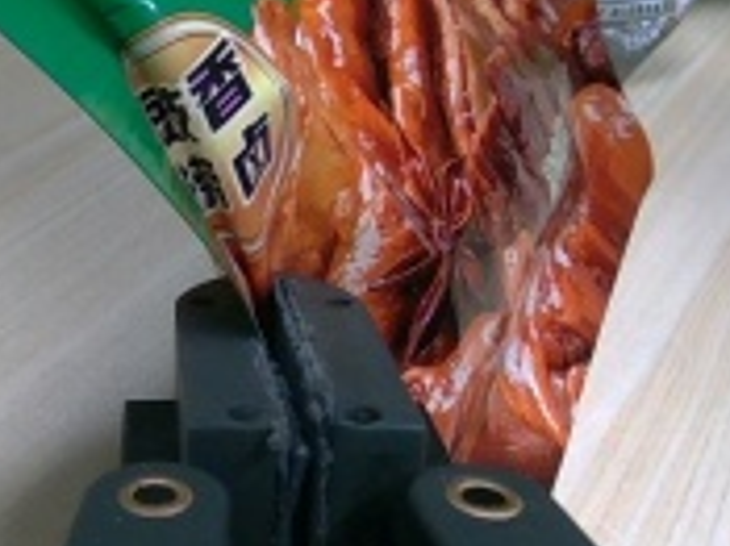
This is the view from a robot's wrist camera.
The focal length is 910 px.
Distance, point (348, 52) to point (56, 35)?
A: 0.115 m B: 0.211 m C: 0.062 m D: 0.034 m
D

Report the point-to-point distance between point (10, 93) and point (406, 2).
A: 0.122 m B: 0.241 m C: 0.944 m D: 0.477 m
A

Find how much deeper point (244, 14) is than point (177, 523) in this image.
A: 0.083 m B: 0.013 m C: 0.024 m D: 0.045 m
C

